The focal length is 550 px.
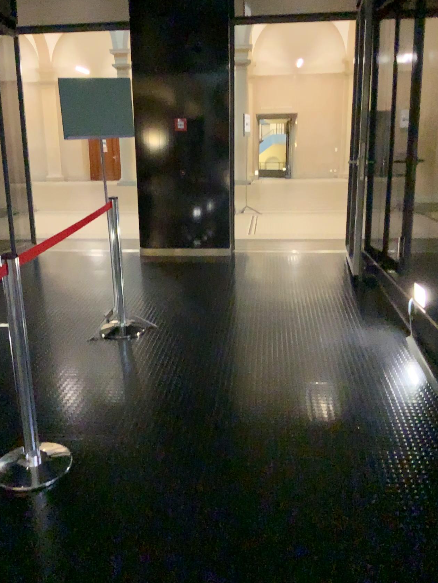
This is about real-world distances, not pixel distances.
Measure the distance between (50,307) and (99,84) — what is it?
5.43ft

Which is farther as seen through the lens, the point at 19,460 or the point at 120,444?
the point at 120,444

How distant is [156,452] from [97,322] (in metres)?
1.67

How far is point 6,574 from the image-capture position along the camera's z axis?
1958 millimetres

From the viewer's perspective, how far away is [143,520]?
2218 millimetres

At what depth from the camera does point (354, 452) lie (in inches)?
103

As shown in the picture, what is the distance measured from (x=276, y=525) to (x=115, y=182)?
2640 millimetres

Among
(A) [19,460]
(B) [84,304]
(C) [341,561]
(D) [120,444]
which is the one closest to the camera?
(C) [341,561]

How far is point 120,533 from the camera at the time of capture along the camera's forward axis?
2.14 meters

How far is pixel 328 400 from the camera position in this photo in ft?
10.3

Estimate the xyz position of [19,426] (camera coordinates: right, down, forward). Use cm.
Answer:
(-95, 65, 264)

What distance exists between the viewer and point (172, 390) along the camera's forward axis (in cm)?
321

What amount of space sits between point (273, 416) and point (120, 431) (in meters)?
0.81

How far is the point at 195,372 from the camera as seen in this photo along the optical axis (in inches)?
134

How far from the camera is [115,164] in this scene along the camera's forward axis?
3.91 meters

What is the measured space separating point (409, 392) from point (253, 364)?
96 centimetres

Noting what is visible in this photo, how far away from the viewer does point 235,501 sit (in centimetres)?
232

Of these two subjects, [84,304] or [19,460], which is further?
[84,304]

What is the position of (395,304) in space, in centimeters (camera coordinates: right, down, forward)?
(130, 10, 406)

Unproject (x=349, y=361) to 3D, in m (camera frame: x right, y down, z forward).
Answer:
(0.84, 0.45, 3.57)

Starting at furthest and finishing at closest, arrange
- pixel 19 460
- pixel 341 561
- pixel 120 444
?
pixel 120 444 → pixel 19 460 → pixel 341 561

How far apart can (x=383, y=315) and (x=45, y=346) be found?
96.8 inches
